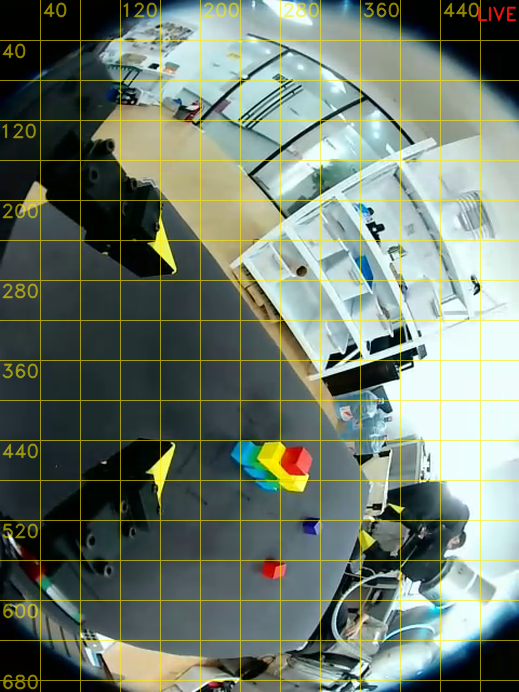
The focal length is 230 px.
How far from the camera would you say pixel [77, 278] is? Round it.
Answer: about 0.24 metres
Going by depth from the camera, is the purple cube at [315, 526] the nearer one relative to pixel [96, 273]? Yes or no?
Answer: no
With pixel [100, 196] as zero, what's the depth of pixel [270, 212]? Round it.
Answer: about 2.39 metres
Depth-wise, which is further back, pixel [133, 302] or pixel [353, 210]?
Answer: pixel [353, 210]
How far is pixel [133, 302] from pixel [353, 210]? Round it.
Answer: about 1.33 metres
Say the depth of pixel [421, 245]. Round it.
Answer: about 1.23 metres
